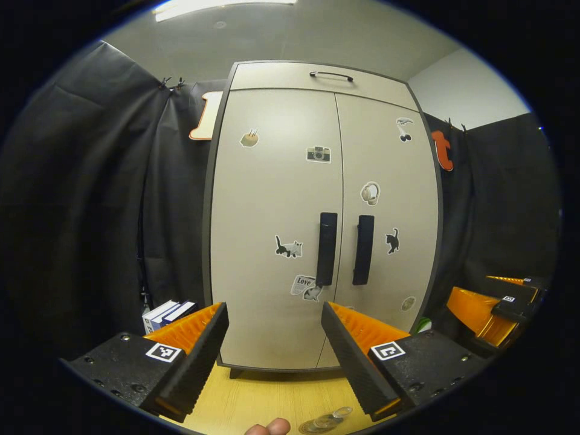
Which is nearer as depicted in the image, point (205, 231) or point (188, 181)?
point (205, 231)

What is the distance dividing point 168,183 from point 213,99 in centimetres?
47.1

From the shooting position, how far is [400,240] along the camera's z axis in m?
0.348

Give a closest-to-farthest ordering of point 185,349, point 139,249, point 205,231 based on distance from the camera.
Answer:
point 185,349, point 205,231, point 139,249

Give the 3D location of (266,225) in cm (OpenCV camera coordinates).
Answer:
(-4.1, 1.6, 33.6)

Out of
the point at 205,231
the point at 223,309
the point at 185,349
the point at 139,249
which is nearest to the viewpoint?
the point at 185,349

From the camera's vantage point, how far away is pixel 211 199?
1.095 feet

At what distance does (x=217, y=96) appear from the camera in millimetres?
657

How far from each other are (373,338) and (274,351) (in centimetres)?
36.4

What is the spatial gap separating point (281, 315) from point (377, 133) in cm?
47.0

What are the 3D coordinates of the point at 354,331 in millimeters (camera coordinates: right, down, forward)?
(42, 80, 96)

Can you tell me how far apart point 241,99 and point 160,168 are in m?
0.509

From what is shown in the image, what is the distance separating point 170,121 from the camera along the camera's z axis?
0.645 m

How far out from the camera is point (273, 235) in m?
0.336

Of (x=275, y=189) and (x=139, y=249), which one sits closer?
(x=275, y=189)

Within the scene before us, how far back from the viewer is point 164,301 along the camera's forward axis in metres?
0.617

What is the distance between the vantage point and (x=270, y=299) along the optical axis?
332mm

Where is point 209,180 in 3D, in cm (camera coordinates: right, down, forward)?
(-14.9, -7.9, 33.3)

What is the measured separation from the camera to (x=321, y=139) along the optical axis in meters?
0.346

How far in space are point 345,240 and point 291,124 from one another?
27.5 cm

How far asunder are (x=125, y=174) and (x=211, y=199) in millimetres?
500

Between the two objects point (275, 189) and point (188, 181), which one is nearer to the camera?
point (275, 189)

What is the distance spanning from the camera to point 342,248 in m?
0.341
